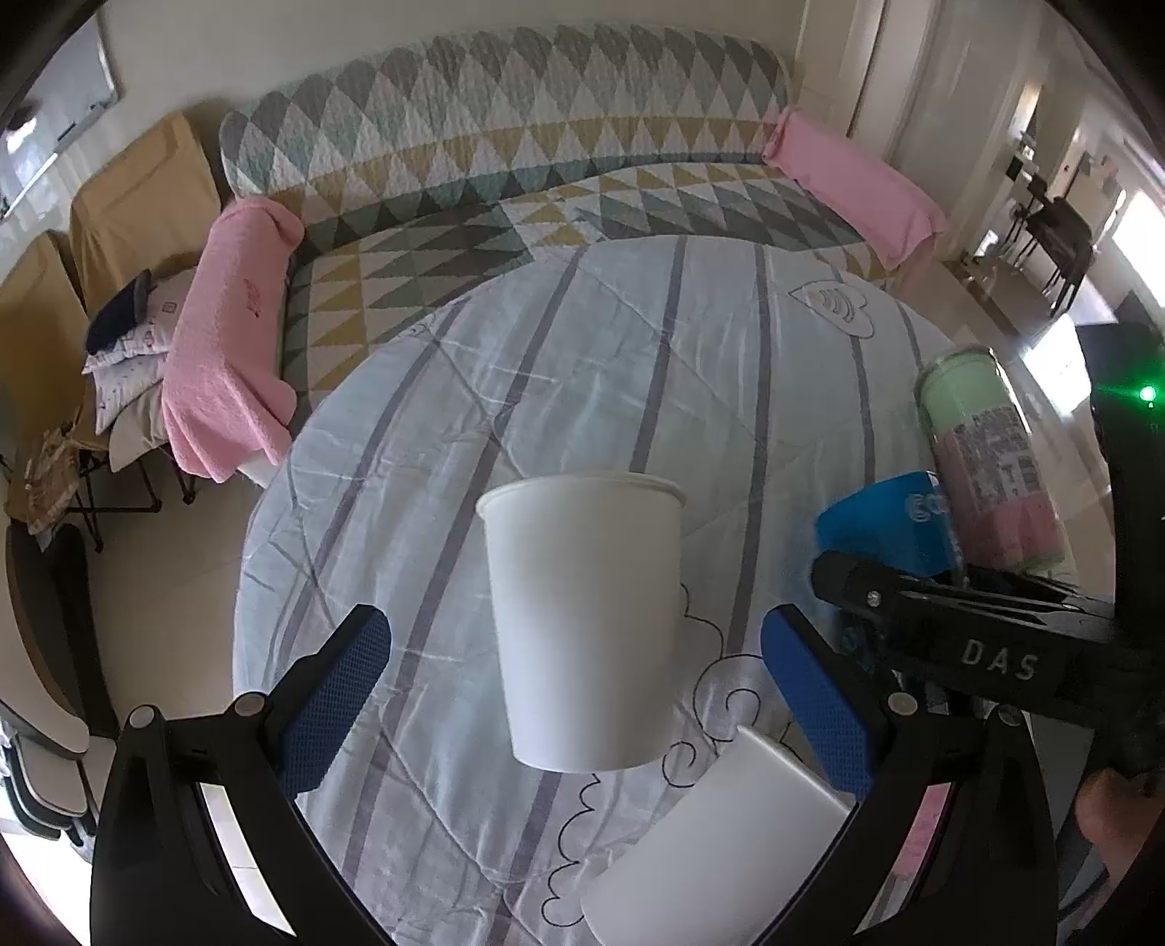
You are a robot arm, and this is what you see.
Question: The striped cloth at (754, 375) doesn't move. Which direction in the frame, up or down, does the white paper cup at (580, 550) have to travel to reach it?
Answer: Up

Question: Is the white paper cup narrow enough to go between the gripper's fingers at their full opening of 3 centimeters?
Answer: No

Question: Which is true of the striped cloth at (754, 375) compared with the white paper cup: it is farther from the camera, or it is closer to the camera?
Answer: Farther

